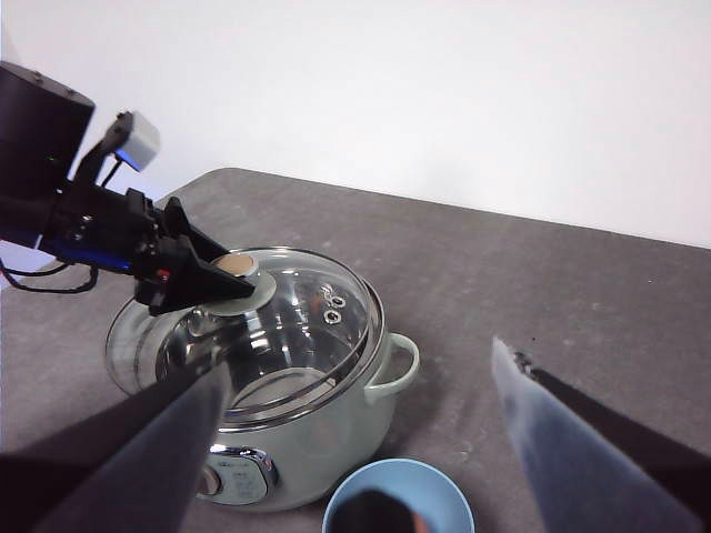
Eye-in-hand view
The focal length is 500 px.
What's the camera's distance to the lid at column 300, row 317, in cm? 55.2
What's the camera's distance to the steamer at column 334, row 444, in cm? 42.5
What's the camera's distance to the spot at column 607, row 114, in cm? 70.0
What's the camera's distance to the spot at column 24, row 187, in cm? 32.2
